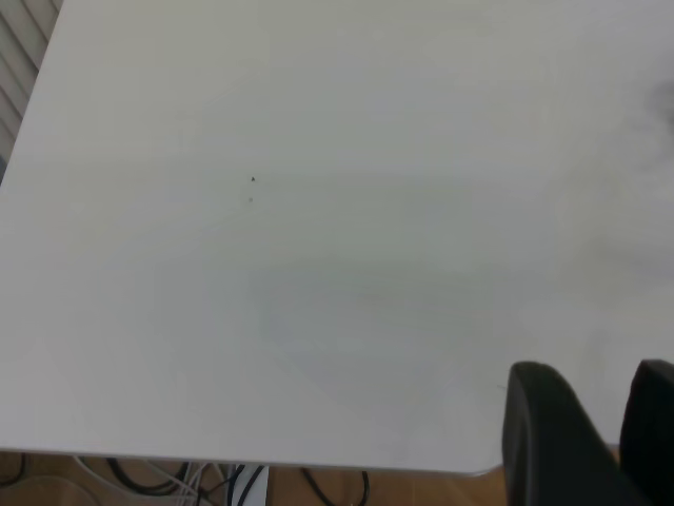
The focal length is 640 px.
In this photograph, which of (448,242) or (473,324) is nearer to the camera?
(473,324)

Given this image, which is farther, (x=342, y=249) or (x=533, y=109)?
(x=533, y=109)

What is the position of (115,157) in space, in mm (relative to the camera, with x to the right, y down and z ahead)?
(-202, -91, 572)

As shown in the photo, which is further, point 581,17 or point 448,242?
point 581,17

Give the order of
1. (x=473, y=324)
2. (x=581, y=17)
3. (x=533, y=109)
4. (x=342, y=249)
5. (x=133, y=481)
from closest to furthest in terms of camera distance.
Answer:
(x=473, y=324) → (x=342, y=249) → (x=533, y=109) → (x=581, y=17) → (x=133, y=481)

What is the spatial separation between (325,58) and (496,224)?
0.764ft

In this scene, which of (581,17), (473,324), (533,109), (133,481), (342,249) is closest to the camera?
(473,324)

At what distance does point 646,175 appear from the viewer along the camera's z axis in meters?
0.550

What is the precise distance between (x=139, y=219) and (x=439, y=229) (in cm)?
25.1

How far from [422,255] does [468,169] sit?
0.094 m

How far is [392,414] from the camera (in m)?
0.464

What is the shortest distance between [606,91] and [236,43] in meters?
0.349

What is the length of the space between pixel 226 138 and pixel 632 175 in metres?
0.351

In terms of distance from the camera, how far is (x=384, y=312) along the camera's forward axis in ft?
1.639

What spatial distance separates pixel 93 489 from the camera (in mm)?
1229

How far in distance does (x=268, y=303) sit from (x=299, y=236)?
6.3cm

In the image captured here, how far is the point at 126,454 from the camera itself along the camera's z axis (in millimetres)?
457

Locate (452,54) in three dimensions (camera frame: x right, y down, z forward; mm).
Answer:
(103, -196, 616)

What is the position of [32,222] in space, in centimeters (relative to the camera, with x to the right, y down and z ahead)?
(-26.1, -3.2, 54.5)

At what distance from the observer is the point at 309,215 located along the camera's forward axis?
54.1 centimetres

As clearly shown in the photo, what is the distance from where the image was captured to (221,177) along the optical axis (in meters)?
0.560

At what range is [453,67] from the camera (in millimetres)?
609

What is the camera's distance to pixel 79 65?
622 millimetres
